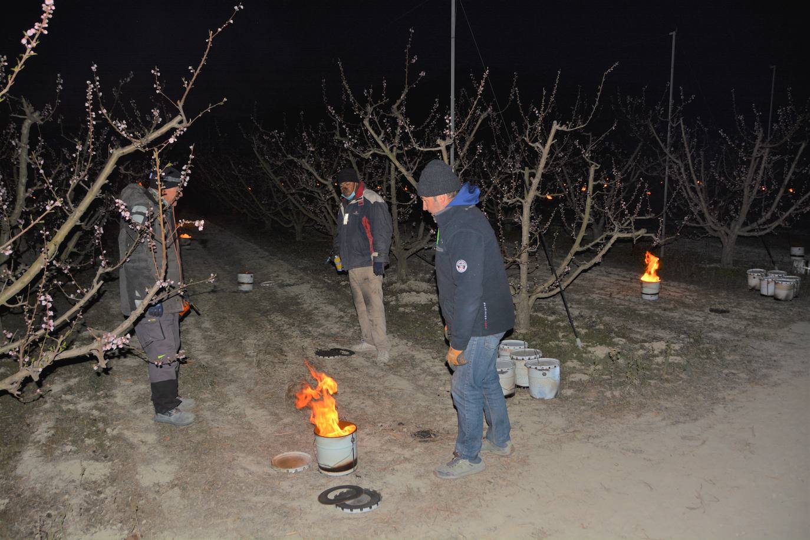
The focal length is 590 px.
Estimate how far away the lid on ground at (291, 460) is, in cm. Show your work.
Endpoints: (270, 461), (311, 461)
Physical span ≈ 32.2 cm
Span in pixels = 311 − 270 = 41 px
Distance from the camera = focal length × physical span ÷ span in pixels = 590 × 32.2 ÷ 41 = 463.4 cm
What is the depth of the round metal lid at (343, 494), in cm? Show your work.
Endpoints: (319, 502), (361, 487)
Physical span ≈ 31.9 cm
Span in pixels = √((361 − 319)² + (502 − 487)²) = 45 px
Distance from the camera = focal length × physical span ÷ span in pixels = 590 × 31.9 ÷ 45 = 418.2 cm
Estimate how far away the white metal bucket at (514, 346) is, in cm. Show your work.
Endpoints: (498, 346), (527, 346)
Physical span ≈ 32.1 cm
Span in pixels = 527 − 498 = 29 px
Distance from the camera = focal length × physical span ÷ span in pixels = 590 × 32.1 ÷ 29 = 653.1 cm
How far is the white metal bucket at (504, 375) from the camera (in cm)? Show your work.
Endpoints: (505, 358), (507, 398)
Physical span ≈ 39.1 cm
Span in pixels = √((507 − 505)² + (398 − 358)²) = 40 px
Distance from the camera = focal length × physical span ÷ span in pixels = 590 × 39.1 ÷ 40 = 576.7 cm
